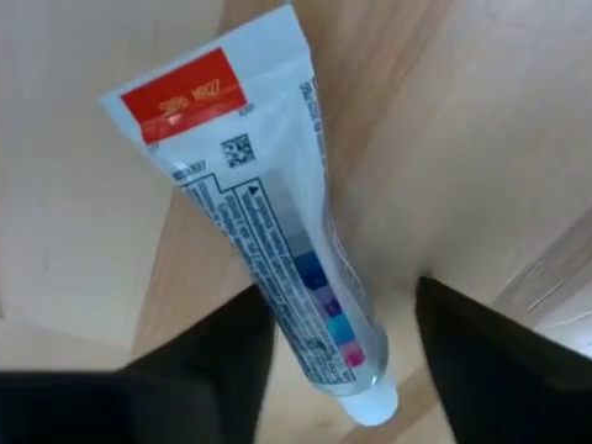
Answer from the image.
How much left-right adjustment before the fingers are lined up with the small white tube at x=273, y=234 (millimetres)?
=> 17 left
